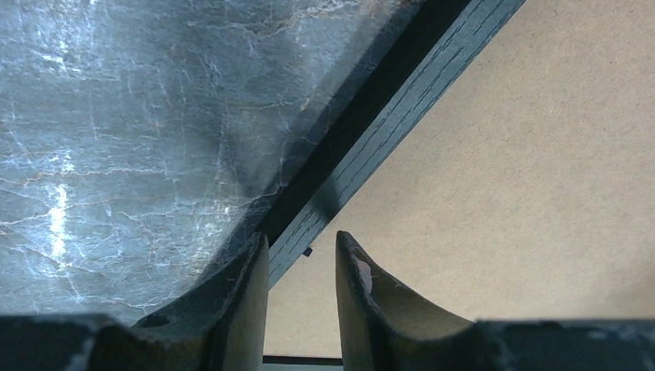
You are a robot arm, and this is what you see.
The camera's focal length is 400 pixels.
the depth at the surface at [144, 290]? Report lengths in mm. 172 millimeters.
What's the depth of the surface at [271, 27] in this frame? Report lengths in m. 0.108 meters.
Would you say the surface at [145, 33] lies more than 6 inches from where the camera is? No.
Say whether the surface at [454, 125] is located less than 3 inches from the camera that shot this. No.
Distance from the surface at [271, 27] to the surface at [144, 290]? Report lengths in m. 0.127 meters.
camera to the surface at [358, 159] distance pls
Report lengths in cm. 14.0 centimeters.
